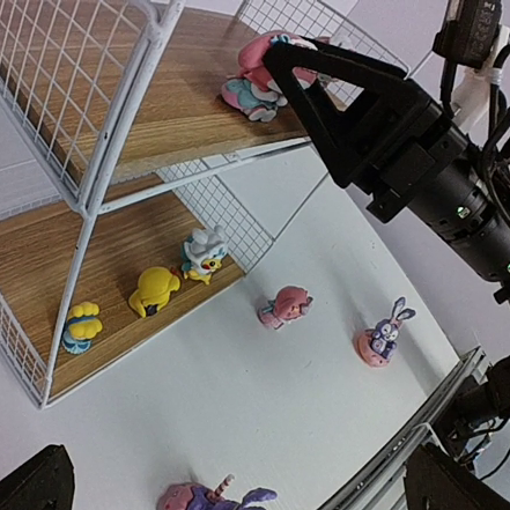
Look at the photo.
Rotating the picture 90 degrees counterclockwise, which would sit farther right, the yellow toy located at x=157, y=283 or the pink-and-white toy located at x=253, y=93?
the yellow toy
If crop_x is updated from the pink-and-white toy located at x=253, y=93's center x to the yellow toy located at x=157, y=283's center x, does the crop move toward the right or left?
left
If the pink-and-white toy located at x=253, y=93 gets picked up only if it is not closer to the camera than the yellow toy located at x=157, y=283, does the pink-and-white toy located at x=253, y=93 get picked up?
no
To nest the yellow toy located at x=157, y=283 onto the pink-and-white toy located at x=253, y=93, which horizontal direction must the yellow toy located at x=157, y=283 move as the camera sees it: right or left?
right
